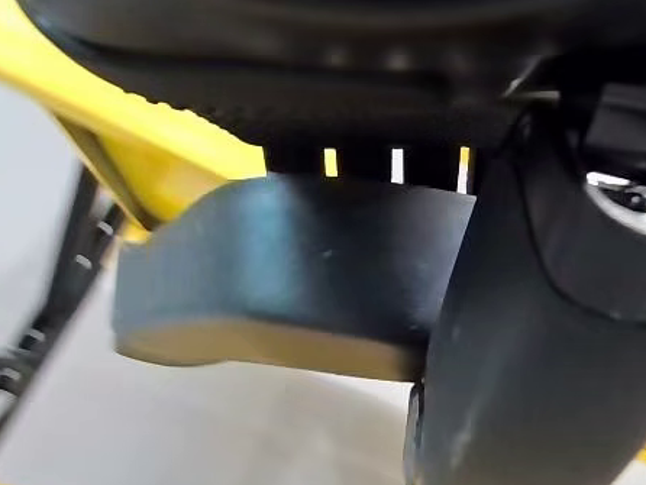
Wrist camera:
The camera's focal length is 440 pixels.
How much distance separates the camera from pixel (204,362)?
0.117 m
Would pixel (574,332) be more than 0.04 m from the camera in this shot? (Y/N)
Y
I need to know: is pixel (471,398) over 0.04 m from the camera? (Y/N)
Y
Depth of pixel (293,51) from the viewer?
0.057 m
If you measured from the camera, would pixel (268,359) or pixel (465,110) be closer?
pixel (465,110)
